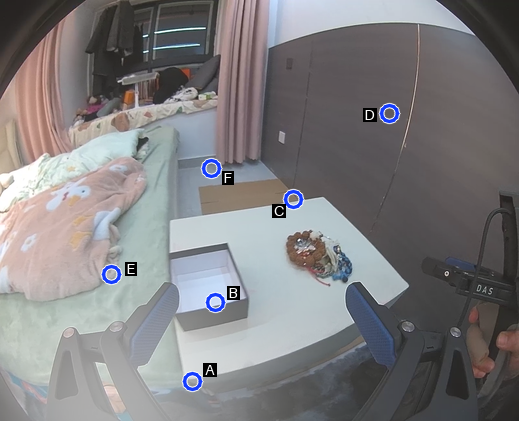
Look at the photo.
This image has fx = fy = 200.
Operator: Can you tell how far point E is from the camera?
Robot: About 11.9 inches
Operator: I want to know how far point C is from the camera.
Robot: About 56.1 inches
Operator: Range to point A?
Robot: About 8.1 inches
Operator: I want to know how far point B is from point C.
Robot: About 47.6 inches
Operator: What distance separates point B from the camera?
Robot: About 11.8 inches
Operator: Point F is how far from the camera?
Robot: About 70.7 inches
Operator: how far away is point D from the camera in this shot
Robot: About 22.8 inches
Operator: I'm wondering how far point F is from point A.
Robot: About 70.9 inches
